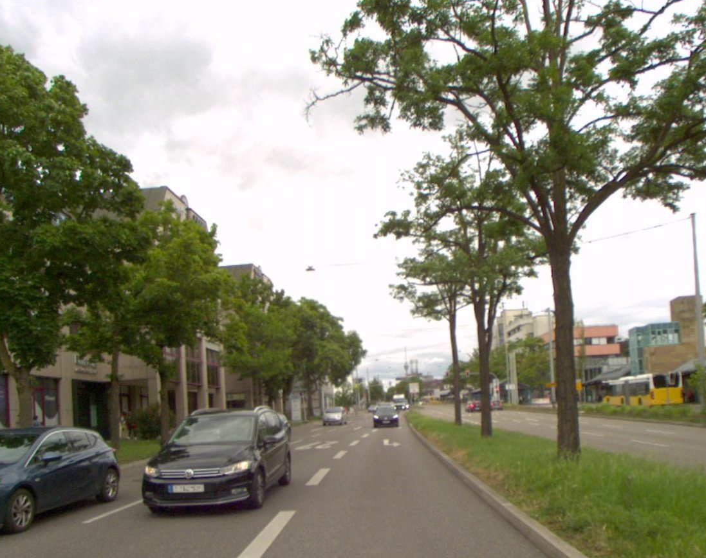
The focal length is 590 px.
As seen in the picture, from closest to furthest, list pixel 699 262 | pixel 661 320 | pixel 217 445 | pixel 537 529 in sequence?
1. pixel 537 529
2. pixel 217 445
3. pixel 699 262
4. pixel 661 320

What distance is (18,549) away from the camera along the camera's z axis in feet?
23.6

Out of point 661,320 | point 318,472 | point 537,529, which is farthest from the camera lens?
point 661,320

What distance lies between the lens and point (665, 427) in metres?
28.1

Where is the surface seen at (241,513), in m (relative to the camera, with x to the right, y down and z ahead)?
(-1.84, 3.81, 9.07)

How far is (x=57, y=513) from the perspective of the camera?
8.43 meters

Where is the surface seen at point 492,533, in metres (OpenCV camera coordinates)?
(1.77, 3.19, 6.90)

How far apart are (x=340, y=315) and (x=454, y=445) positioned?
55.6 m

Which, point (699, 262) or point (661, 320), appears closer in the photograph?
point (699, 262)

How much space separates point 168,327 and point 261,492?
1957 cm

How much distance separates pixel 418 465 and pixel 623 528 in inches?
380

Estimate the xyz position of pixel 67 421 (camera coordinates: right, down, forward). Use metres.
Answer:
(-14.60, 7.33, 29.57)

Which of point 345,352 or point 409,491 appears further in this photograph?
point 345,352

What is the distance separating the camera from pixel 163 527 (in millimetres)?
8288

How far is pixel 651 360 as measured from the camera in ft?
211

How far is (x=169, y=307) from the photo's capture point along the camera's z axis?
23641 mm

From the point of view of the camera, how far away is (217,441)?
9978 millimetres

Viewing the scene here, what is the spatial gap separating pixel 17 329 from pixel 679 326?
6693 centimetres

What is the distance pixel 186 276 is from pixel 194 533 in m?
16.2

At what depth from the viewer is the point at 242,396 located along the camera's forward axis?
51428mm

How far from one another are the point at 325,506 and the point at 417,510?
1.71m

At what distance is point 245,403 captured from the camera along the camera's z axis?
58.8m
